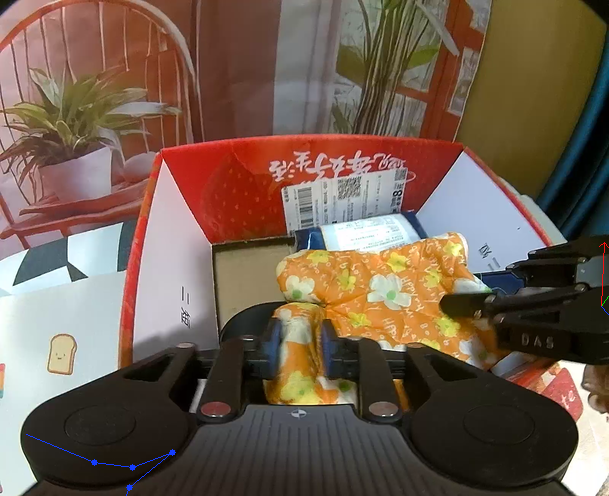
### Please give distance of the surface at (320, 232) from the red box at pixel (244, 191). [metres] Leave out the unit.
0.08

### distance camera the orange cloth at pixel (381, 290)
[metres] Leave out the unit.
0.21

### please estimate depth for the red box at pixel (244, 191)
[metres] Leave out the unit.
0.25

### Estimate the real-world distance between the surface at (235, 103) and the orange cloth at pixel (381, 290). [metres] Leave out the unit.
0.33

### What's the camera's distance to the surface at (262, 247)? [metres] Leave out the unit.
0.30

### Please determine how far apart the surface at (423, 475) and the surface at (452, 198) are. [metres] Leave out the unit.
0.29

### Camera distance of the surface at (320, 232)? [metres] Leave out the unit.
0.26

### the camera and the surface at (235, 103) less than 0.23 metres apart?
no

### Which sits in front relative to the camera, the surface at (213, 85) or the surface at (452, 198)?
surface at (452, 198)

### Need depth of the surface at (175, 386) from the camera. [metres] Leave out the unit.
0.07

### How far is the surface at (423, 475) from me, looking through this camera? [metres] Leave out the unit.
0.04

